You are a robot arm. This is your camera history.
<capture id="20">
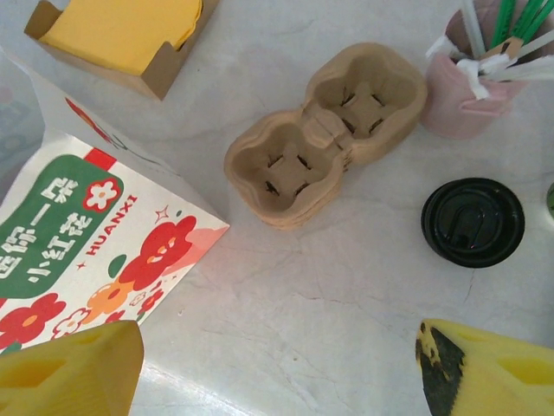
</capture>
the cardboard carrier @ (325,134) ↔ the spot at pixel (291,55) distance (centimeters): 18.5
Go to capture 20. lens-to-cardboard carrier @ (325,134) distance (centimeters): 33.5
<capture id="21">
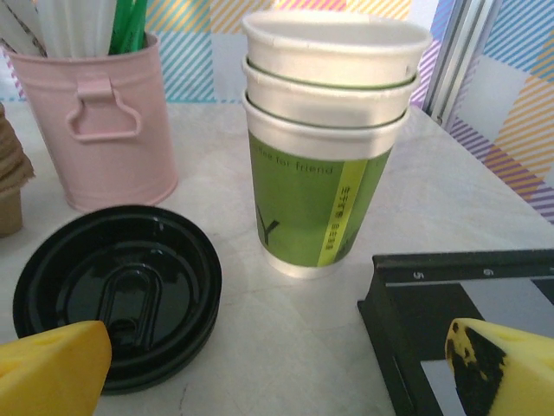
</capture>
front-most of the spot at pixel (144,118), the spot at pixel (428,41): spot at pixel (428,41)
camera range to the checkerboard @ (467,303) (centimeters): 16.3
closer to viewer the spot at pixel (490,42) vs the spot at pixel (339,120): spot at pixel (339,120)
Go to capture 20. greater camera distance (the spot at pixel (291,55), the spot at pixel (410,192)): spot at pixel (291,55)
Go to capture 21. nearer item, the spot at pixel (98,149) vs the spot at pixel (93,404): spot at pixel (93,404)
